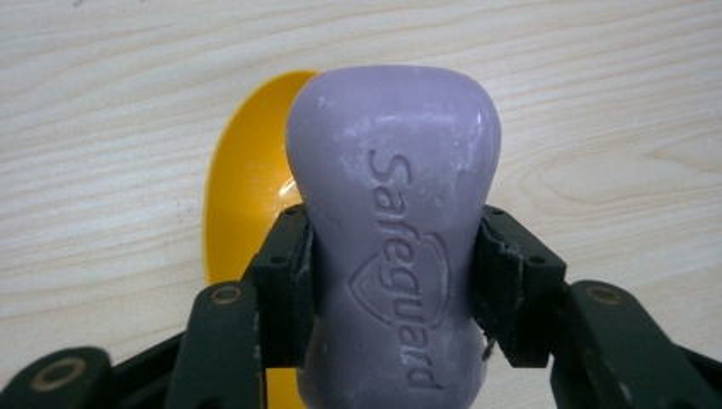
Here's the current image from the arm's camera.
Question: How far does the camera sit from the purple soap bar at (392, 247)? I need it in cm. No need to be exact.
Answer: 7 centimeters or so.

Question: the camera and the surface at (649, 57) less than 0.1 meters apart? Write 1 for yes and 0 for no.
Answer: 0

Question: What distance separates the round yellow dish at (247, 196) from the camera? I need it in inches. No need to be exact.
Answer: 6 inches or so.

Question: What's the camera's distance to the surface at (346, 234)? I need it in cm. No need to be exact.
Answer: Roughly 7 centimeters.

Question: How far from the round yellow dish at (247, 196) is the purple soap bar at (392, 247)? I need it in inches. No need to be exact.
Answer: About 4 inches, straight-line.

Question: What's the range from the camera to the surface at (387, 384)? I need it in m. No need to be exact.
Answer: 0.07 meters.

